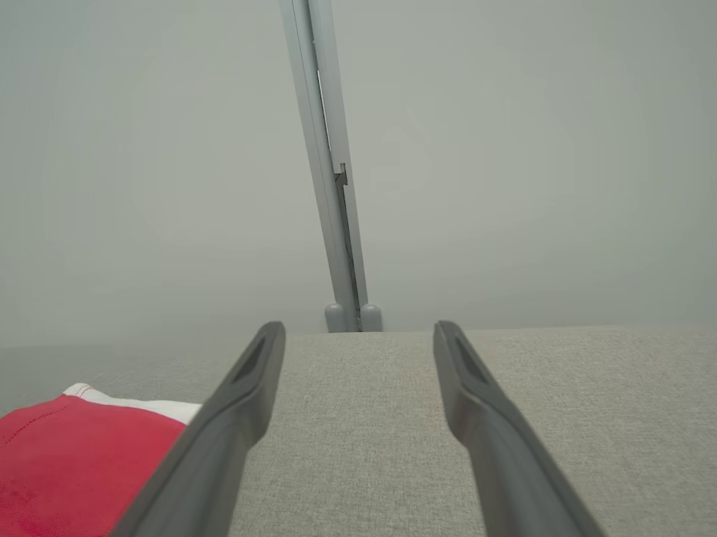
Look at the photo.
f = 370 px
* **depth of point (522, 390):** 28.0 centimetres
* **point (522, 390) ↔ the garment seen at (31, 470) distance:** 32.1 centimetres
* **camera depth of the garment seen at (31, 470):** 18.3 centimetres
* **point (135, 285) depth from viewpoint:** 78.5 centimetres
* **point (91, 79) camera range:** 62.5 centimetres
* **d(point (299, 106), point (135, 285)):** 52.1 centimetres
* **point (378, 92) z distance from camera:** 56.6 centimetres
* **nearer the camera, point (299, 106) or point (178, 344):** Point (178, 344)
